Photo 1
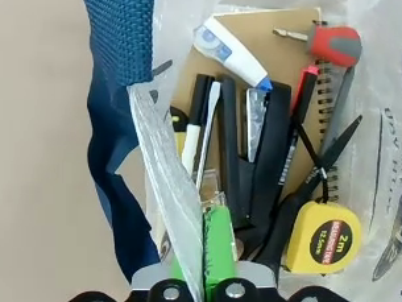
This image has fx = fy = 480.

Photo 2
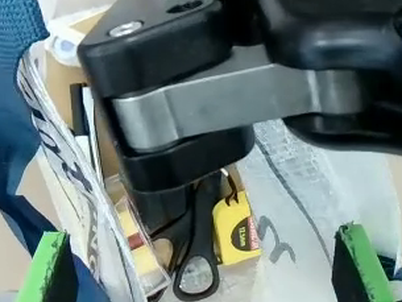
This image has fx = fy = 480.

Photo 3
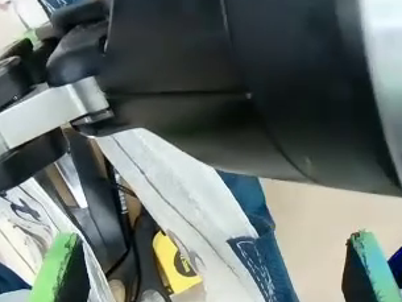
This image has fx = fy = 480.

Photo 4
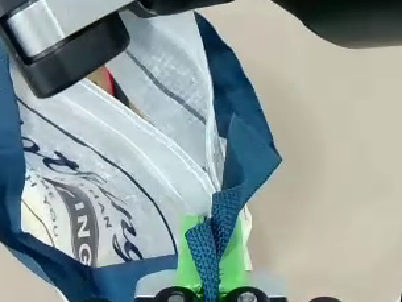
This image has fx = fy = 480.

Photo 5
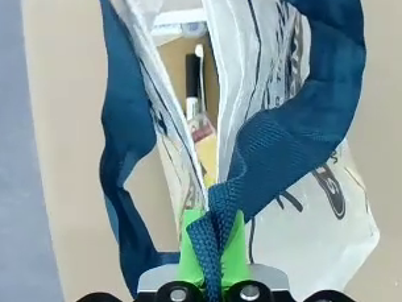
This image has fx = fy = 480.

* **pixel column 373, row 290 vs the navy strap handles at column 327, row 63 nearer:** The navy strap handles at column 327, row 63
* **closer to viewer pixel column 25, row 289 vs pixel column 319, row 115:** Pixel column 319, row 115
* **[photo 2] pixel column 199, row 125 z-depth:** 7.7 cm
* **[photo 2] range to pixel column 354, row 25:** 6.3 cm
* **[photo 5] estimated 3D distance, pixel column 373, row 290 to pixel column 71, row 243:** 37.2 cm
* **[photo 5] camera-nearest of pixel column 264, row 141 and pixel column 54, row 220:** Pixel column 264, row 141
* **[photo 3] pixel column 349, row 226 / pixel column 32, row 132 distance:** 43.2 cm
